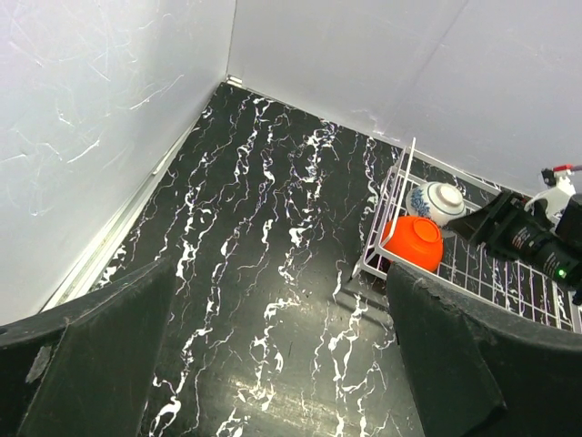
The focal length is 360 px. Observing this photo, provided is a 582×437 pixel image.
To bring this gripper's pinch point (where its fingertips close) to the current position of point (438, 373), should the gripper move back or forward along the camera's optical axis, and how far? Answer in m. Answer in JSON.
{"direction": "back", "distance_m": 0.047}

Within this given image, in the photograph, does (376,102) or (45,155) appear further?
(376,102)

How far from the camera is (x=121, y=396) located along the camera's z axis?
9.7 cm

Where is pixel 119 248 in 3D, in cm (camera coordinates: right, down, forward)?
(-24.8, 4.2, 53.5)

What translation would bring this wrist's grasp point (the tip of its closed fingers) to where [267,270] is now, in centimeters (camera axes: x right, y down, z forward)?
(-2.5, 6.2, 42.9)

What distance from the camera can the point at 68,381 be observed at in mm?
73

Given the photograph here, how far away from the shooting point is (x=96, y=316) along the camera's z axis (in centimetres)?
8.8

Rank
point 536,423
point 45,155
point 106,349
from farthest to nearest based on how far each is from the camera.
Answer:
point 45,155 > point 106,349 > point 536,423

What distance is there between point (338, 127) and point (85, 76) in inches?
22.30

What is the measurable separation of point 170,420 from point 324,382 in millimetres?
208

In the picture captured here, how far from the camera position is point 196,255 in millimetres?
562

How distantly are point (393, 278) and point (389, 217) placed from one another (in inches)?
20.26

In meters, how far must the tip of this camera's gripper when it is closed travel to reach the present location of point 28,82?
0.327

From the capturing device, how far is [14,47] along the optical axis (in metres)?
0.297

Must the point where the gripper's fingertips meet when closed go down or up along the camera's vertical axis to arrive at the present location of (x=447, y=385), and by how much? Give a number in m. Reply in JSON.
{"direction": "down", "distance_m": 0.026}

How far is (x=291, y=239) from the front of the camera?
2.047 ft

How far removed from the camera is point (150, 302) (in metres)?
0.123

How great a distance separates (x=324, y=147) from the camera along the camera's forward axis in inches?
30.86

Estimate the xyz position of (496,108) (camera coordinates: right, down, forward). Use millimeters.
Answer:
(450, -238, 749)

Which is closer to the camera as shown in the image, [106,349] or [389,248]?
[106,349]

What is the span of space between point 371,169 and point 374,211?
0.117 m

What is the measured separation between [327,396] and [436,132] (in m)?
0.629

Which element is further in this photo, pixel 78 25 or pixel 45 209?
pixel 45 209

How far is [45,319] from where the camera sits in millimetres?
84

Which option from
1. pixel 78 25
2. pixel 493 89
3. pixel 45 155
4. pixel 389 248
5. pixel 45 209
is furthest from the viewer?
pixel 493 89

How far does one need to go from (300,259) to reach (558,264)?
1.186 ft

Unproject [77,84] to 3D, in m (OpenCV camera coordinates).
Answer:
(-0.227, -0.150, 0.387)
